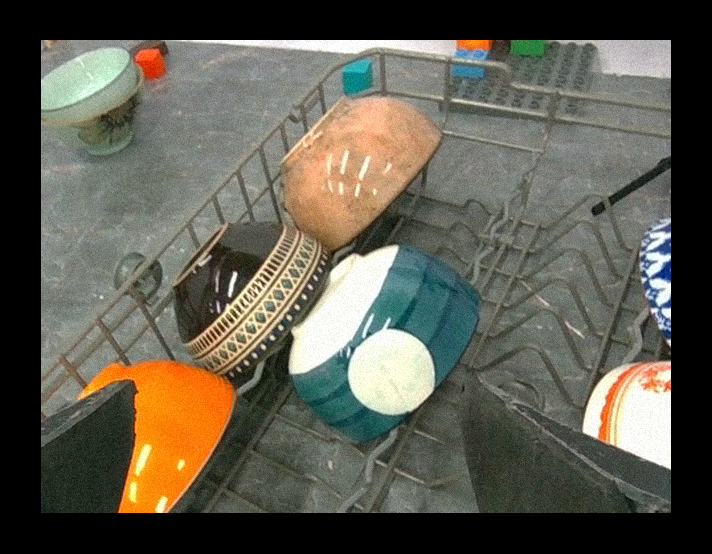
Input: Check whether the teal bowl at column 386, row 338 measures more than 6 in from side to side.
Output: No
